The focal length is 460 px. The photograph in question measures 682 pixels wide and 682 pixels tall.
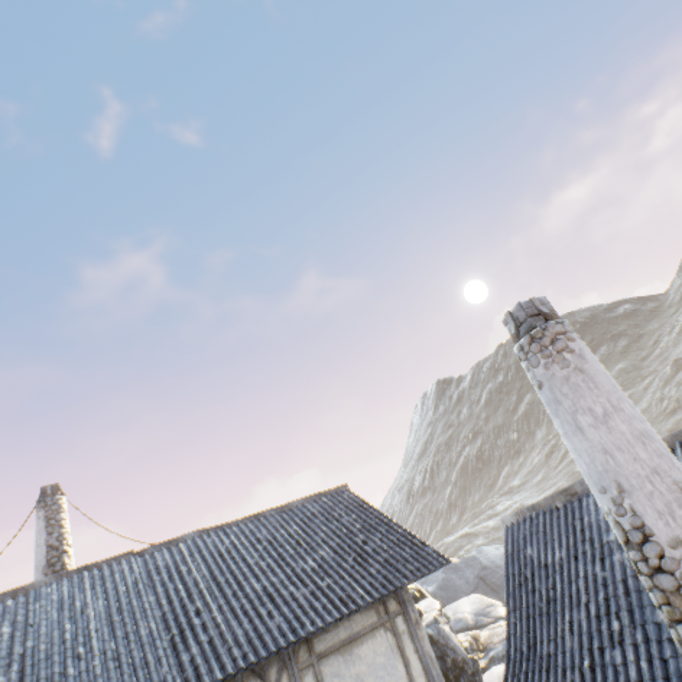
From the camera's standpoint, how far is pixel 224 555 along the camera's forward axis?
1149 cm

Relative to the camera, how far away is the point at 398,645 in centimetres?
1001

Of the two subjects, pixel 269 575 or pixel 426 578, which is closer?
pixel 269 575

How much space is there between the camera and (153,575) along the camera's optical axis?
431 inches

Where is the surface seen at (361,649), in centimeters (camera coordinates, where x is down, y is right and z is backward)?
(616, 49, -974)

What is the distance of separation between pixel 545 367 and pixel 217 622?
8.04 metres

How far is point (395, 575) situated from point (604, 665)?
4.66 metres

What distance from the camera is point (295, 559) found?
11.2 m

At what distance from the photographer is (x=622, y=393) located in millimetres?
4830

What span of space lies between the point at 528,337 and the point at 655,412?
6431cm

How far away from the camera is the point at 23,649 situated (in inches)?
361

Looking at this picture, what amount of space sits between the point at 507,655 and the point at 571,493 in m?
2.99

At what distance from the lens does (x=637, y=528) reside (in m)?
4.33

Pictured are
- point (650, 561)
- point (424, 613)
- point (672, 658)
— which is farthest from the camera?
point (424, 613)

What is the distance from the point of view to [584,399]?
480 centimetres

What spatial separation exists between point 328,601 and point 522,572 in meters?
3.89

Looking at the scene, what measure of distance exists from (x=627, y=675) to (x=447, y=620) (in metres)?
11.7

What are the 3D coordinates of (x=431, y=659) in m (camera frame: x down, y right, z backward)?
(6.70, 1.98, -10.12)

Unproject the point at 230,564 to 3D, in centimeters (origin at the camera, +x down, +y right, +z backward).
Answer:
(502, -242, -1115)

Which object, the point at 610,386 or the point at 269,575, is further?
the point at 269,575

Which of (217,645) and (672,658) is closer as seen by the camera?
(672,658)

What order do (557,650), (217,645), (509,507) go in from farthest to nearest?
(509,507), (217,645), (557,650)

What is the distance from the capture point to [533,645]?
7798 millimetres
